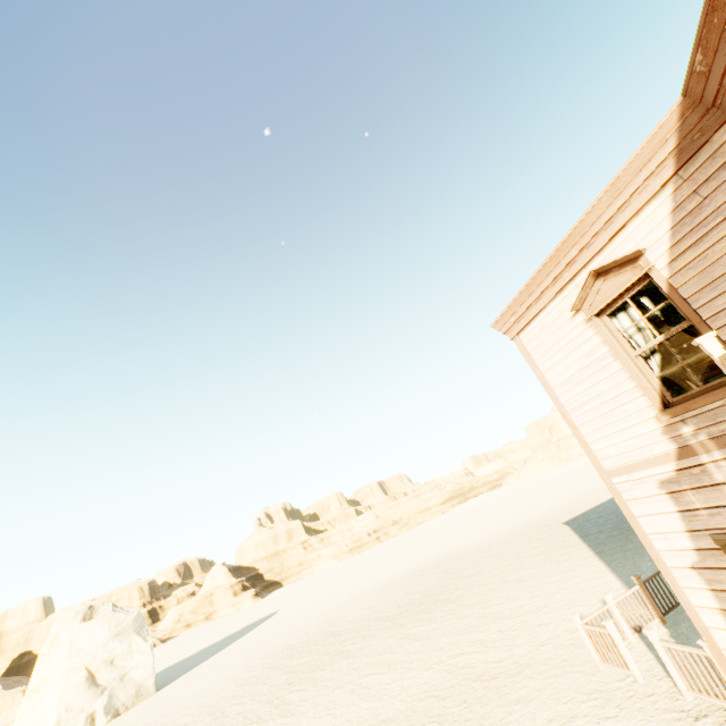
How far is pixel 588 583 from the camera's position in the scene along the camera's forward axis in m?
12.5

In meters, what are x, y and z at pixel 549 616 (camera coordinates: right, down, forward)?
(5.78, 7.85, 11.24)

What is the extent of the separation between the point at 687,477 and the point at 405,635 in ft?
46.8

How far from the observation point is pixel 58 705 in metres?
22.0

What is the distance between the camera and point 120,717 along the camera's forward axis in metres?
22.5

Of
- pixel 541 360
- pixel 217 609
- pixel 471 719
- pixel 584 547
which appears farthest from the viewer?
pixel 217 609

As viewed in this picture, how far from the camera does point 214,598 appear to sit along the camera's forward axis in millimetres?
68938

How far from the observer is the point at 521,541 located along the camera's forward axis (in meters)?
23.7

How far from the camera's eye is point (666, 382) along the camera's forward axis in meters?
5.29

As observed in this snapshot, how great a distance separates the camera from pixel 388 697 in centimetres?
1051

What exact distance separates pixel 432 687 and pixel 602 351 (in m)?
10.2

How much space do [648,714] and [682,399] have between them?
5.52 metres

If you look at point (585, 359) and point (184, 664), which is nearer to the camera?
point (585, 359)

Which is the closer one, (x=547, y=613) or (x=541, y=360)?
(x=541, y=360)

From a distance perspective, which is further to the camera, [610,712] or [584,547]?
[584,547]

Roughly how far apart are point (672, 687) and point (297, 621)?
3018cm

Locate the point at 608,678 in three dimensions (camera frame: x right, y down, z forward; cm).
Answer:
(497, 639, 735)

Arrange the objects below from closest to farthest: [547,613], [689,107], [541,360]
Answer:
[689,107] → [541,360] → [547,613]

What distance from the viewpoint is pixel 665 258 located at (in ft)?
15.4

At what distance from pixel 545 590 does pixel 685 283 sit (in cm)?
1334

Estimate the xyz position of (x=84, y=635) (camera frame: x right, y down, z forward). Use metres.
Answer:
(-19.49, 19.09, 25.41)

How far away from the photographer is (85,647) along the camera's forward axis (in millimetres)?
24906

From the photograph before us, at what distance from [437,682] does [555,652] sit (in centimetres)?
338
